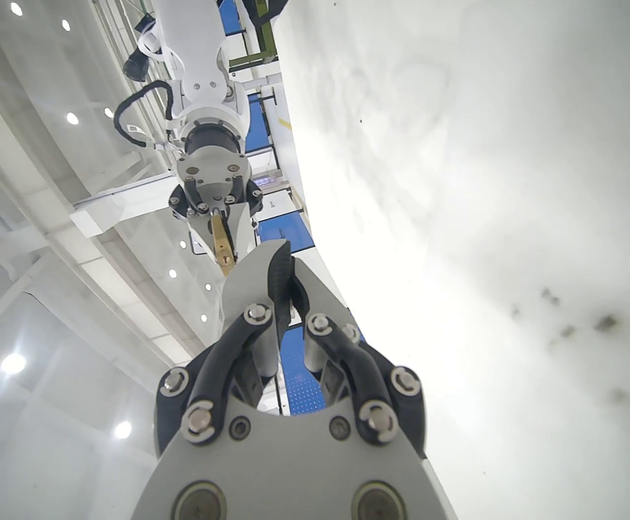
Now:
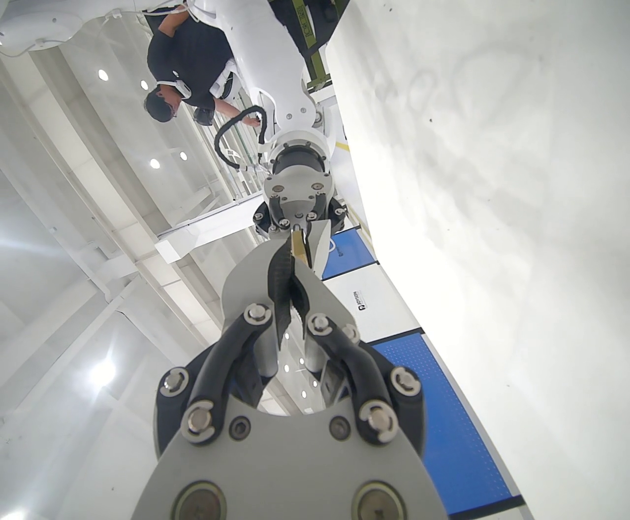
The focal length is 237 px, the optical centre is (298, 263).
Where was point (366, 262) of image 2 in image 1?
[306, 245]
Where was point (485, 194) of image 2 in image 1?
[397, 194]
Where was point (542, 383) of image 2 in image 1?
[432, 355]
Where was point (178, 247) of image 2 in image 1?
[99, 220]
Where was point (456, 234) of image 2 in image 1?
[375, 227]
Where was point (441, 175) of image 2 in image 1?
[366, 172]
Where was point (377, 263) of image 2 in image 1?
[314, 246]
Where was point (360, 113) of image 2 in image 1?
[302, 98]
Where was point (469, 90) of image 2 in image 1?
[391, 97]
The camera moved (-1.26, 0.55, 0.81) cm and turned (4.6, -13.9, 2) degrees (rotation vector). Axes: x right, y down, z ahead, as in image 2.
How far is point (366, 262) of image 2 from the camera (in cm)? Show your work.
In image 1: (306, 245)
Lens distortion: small
With the camera's turn undone = (306, 245) rotated by (-4.6, 13.9, -2) degrees = (365, 263)
Disparity in x = 365 - 366 = -1 px, too small to triangulate
Estimated depth: about 389.6 cm
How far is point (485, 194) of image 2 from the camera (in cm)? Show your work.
In image 1: (397, 194)
Lens distortion: too large to triangulate
Estimated depth: about 19.2 cm
